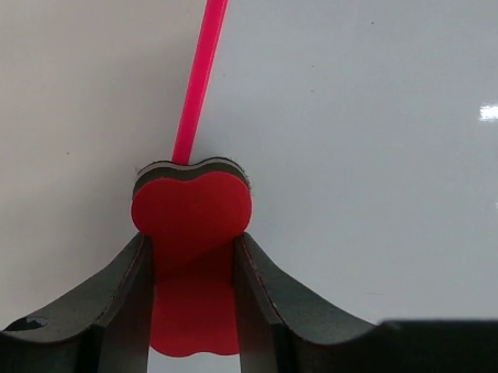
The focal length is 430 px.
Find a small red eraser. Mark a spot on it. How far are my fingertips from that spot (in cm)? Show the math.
Where the fingertips would meet: at (194, 241), depth ~ 14.9 cm
Small red eraser: at (192, 209), depth ~ 13.6 cm
Ahead = object depth - fingertip depth = 13.6 - 14.9 = -1.3 cm
Right of the fingertips ~ 0.0 cm
Down from the fingertips ~ -1.2 cm
Straight-line distance = sqrt(ahead**2 + right**2 + down**2) = sqrt((-1.3)**2 + 0.0**2 + (-1.2)**2) = 1.8 cm
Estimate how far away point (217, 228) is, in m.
0.14
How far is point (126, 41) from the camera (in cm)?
27.8
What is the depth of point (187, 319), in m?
0.15
